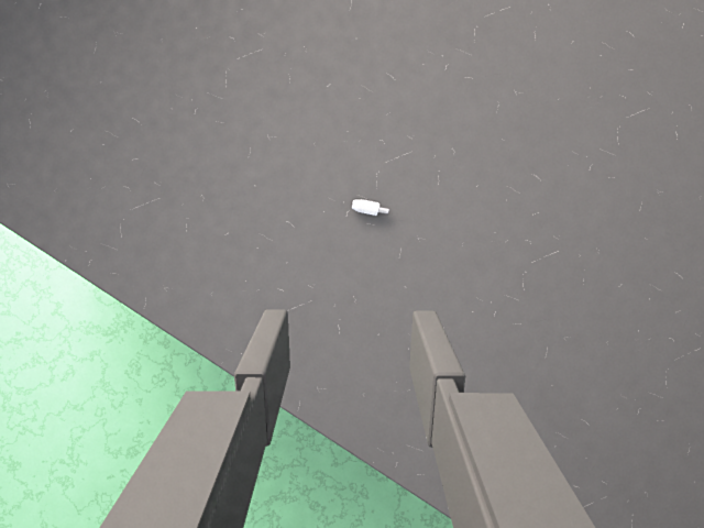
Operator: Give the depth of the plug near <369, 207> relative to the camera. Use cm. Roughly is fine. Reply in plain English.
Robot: Along the camera's viewing axis, the plug near <369, 207> is 39cm out.
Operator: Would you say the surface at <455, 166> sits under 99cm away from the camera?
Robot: Yes
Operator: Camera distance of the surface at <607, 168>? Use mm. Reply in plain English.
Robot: In camera coordinates, the surface at <607, 168> has a depth of 410mm.
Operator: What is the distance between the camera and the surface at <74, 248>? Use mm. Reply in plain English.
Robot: The depth of the surface at <74, 248> is 386mm.
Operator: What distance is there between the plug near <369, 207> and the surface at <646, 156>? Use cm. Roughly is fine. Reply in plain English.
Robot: From the plug near <369, 207> to the surface at <646, 156> it is 29cm.
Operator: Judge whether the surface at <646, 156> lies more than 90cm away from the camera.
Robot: No
